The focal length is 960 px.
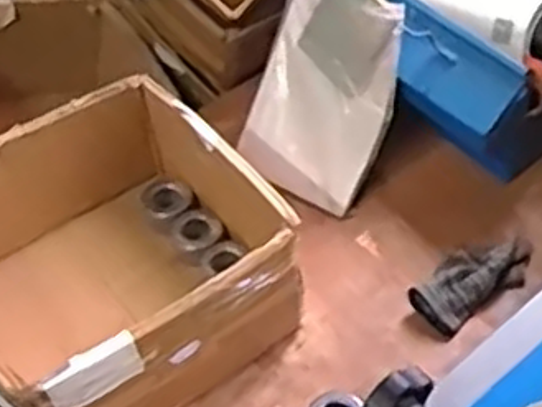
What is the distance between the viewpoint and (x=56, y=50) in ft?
5.20

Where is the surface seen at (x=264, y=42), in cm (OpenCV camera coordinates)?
(-0.8, -21.6, 129.6)

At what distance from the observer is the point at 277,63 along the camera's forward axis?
1.22m

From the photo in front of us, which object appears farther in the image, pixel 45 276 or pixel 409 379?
pixel 45 276

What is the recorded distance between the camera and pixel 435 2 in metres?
1.17

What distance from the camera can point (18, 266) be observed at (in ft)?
3.82

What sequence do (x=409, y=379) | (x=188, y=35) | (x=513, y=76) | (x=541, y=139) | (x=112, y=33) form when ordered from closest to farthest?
(x=409, y=379) < (x=513, y=76) < (x=541, y=139) < (x=188, y=35) < (x=112, y=33)

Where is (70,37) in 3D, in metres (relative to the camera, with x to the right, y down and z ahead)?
(-0.322, -0.267, 1.582)

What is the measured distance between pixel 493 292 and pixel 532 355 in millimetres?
305

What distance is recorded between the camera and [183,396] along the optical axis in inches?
39.38

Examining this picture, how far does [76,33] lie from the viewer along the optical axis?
1.58 metres

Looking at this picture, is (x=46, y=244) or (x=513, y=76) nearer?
(x=513, y=76)

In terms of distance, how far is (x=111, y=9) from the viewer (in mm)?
1579

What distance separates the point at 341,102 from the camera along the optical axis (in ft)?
3.93

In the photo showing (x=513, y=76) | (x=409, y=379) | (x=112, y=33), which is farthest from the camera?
(x=112, y=33)

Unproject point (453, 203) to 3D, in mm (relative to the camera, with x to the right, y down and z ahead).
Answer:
(237, 0, 1229)

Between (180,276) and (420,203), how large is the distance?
0.32 m

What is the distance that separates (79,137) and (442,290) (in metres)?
0.45

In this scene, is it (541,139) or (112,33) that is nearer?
(541,139)

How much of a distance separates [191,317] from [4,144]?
31.8cm

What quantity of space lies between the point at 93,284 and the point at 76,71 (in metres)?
0.58

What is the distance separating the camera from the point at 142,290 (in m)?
1.14

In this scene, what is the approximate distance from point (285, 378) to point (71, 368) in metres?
0.26
